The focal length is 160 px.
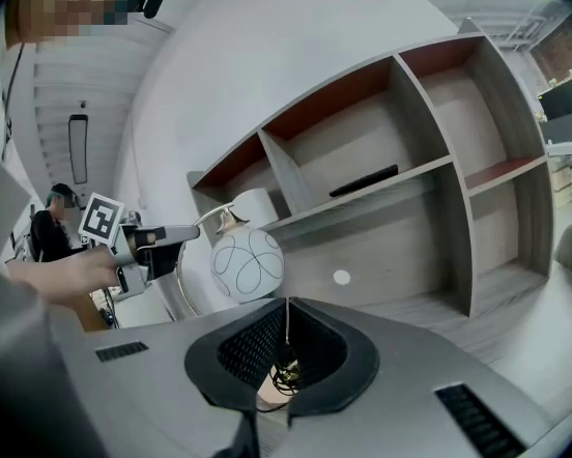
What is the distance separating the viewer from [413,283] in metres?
0.344

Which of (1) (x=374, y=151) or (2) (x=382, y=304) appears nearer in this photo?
(1) (x=374, y=151)

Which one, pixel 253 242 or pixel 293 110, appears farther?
pixel 293 110

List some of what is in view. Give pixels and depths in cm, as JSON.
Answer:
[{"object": "globe", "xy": [246, 263], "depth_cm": 20.9}]

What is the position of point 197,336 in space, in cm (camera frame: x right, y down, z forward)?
(-4.0, 4.9, 5.9)

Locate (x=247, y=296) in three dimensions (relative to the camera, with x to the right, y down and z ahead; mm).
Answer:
(-54, 95, 209)

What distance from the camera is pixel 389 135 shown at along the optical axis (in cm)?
28.8

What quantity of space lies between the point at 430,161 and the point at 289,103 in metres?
0.317

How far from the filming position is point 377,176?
0.279 meters

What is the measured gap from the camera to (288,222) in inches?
12.56

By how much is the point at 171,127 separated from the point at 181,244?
0.841 metres

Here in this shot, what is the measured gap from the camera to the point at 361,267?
40.4 centimetres

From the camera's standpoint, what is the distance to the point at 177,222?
2.614 ft

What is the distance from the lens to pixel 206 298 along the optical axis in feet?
2.825

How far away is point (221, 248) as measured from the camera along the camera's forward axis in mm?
224

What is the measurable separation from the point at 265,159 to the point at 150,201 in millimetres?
1068

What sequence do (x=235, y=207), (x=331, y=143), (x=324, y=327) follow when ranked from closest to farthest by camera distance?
(x=324, y=327)
(x=331, y=143)
(x=235, y=207)

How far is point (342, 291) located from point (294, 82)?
0.651m
